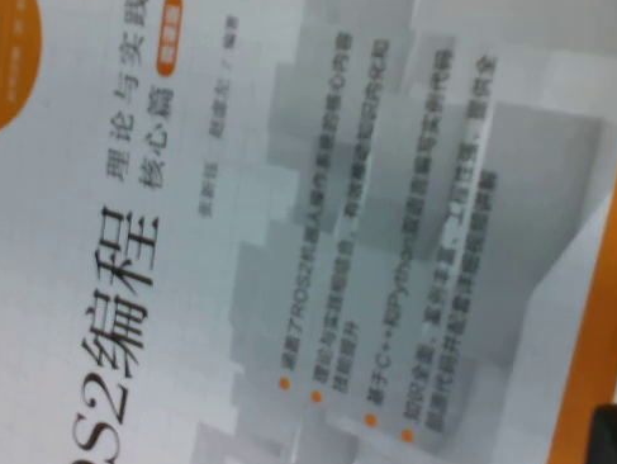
> The spot at pixel 34,198 is how far from the camera? Tell me briefly.
I'd say 20.6 cm.
> What's the camera's distance to the spot at pixel 202,117? Tell me briefly.
It's 17.9 cm away.
> In this image, is the spot at pixel 398,344 over 30 cm away from the camera?
no
> How far into the scene is the spot at pixel 385,359, counting from the camera? Tell me briefly.
It's 15.8 cm away.
> Depth estimate for the spot at pixel 150,330, please. Tell me briefly.
Looks like 18.9 cm.
> Let me know the depth of the spot at pixel 23,321. Tell me briefly.
Its depth is about 21.1 cm.
> Judging from the image, how far is the spot at pixel 34,198 from the spot at pixel 385,359? Tell me briefly.
Roughly 10.6 cm.
